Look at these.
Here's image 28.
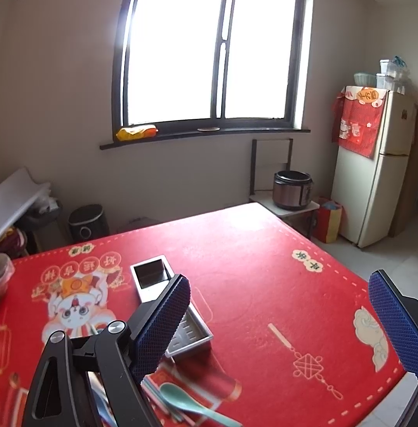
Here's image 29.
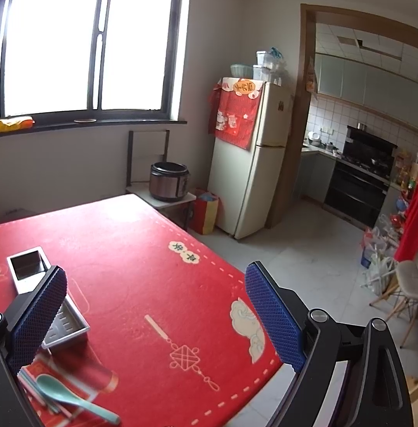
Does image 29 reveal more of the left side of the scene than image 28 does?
no
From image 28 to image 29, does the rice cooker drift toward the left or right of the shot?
left
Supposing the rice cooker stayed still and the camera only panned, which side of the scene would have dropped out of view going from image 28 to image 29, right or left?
left
